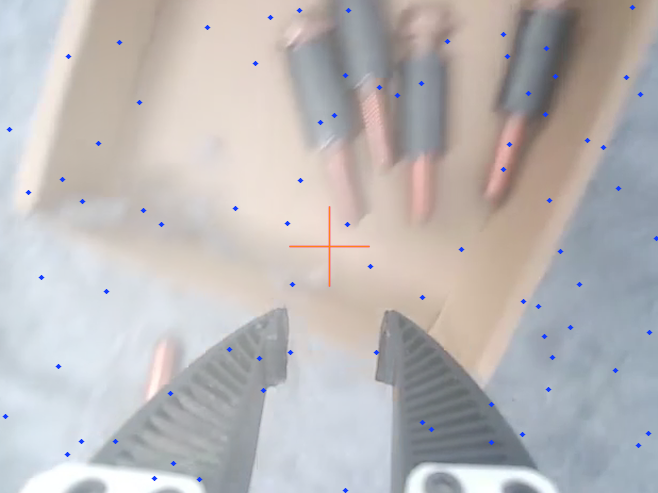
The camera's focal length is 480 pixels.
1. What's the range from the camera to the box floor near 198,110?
The depth is 0.19 metres.
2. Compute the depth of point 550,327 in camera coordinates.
0.20 metres, roughly.
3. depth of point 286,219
Its depth is about 0.20 metres.
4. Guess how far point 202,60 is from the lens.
The camera is 0.19 metres from point 202,60.
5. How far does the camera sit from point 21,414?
Approximately 0.21 metres.
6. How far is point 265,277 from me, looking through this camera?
Roughly 0.20 metres.
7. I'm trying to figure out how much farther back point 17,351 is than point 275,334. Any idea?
Close to 0.08 metres.
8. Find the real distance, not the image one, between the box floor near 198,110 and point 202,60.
It comes to 0.02 metres.
